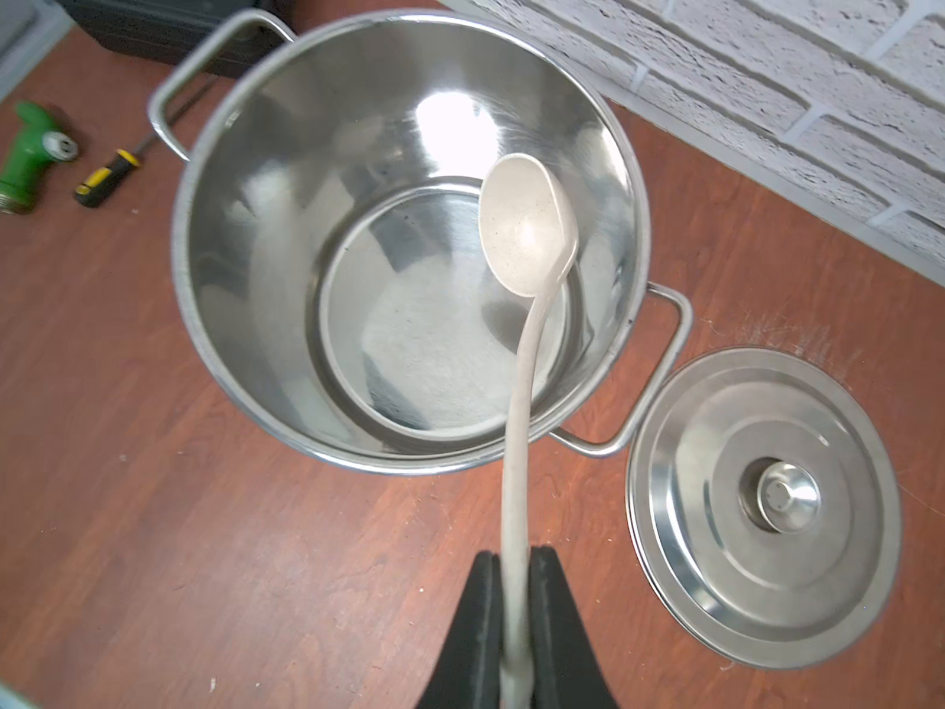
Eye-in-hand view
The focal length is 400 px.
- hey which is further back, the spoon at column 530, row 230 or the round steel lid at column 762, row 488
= round steel lid
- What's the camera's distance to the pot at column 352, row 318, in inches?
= 15
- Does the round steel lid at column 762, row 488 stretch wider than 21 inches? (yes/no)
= No
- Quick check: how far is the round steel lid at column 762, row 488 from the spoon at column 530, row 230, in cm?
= 29
